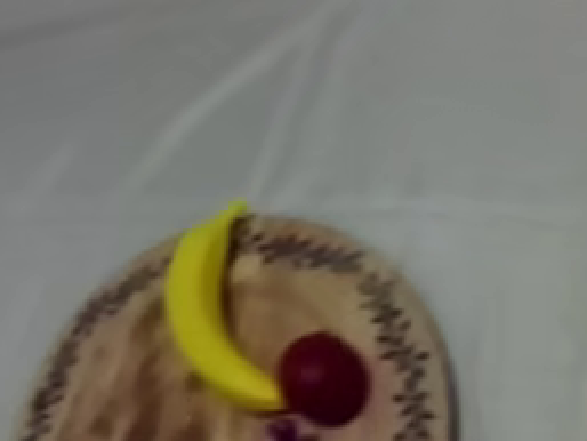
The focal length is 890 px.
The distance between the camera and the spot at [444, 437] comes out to 44.2 cm.
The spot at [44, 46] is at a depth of 84.4 cm.
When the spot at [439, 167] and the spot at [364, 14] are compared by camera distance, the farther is the spot at [364, 14].
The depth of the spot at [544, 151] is 52.9 cm.
